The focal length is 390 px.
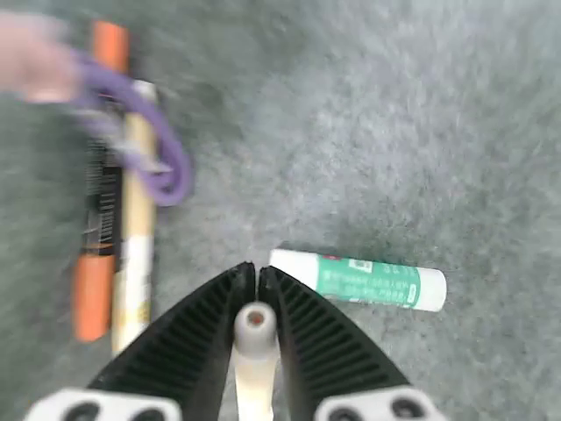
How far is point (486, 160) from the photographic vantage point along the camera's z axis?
0.20 m

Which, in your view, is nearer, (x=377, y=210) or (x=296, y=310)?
(x=296, y=310)

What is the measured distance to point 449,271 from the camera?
20.4cm

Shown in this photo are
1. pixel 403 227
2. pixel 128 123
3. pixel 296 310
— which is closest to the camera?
pixel 296 310

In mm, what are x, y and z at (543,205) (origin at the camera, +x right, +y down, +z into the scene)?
(132, -3, 206)

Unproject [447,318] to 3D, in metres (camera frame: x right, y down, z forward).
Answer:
(0.082, 0.056, 0.205)

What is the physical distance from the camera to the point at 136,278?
0.600 ft

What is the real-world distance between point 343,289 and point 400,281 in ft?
0.09

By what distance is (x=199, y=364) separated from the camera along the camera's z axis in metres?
0.09

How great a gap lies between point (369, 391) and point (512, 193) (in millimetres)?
164

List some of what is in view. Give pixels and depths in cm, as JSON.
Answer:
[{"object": "glue stick", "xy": [360, 281], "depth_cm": 18.1}, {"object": "white stick", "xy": [254, 352], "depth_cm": 11.4}]

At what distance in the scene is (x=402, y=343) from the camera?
20.5 centimetres

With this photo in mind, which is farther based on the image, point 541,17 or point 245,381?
point 541,17

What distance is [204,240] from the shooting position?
193 millimetres

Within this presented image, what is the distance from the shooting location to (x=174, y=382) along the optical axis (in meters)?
0.08

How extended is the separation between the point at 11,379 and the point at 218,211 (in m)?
0.13

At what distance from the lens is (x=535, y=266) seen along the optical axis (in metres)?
0.21

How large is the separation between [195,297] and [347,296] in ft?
0.31
